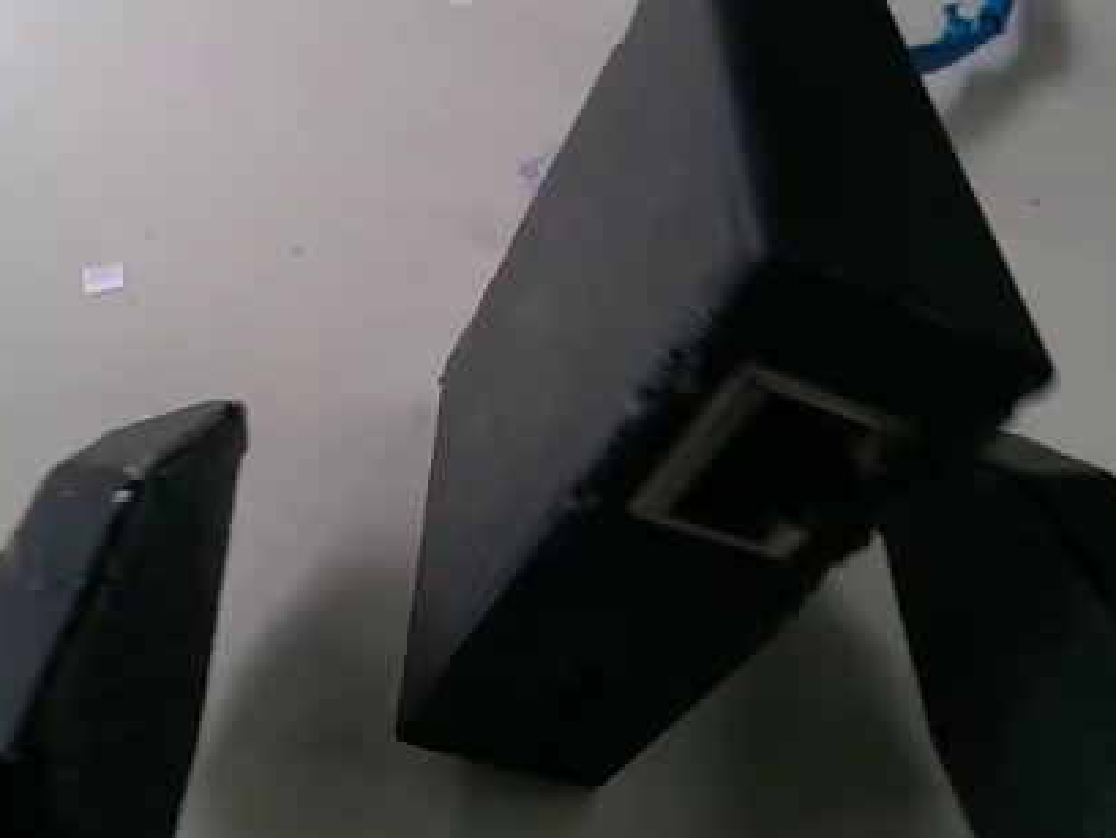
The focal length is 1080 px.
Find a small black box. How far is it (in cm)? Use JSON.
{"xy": [751, 315], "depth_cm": 5.7}
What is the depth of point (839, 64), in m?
0.072
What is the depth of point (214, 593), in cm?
9.4
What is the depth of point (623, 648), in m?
0.075
